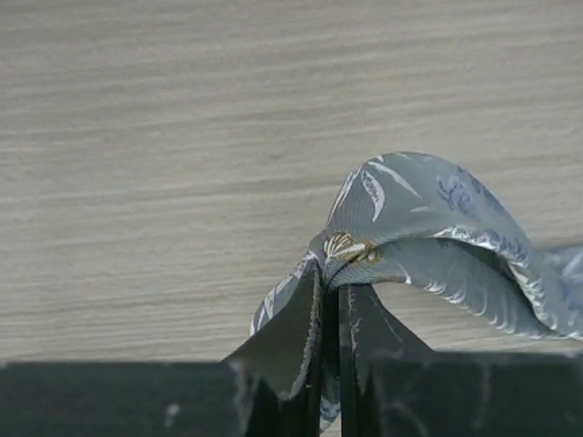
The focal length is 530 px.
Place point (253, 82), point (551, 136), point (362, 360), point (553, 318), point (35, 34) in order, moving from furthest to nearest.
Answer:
point (35, 34), point (253, 82), point (551, 136), point (553, 318), point (362, 360)

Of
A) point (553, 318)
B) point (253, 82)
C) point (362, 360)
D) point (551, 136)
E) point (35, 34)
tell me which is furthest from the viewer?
point (35, 34)

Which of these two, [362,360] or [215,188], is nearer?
[362,360]

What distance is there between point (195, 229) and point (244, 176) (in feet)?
0.147

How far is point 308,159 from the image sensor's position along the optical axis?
332 millimetres

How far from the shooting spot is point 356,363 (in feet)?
0.261

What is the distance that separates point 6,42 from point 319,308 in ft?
1.183

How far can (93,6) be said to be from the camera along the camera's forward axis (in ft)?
1.234

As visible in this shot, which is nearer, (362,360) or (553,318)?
(362,360)

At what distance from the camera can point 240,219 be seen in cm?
32.9

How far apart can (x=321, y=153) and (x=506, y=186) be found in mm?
115

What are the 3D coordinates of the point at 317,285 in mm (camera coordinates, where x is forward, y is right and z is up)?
(128, 7, -16)

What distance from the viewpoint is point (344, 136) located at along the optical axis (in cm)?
33.1

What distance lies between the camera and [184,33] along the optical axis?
36.2 centimetres

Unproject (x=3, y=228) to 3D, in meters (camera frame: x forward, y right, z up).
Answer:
(0.350, -0.179, -0.006)

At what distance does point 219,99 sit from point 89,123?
3.38 inches

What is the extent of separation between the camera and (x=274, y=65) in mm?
348

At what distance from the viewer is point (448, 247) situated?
0.529 feet

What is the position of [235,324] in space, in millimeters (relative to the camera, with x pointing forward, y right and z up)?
(316, -32, -62)

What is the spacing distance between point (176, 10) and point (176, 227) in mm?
151

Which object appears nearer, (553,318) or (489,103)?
(553,318)

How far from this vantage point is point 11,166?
358mm

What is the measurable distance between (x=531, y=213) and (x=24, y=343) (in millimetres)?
312
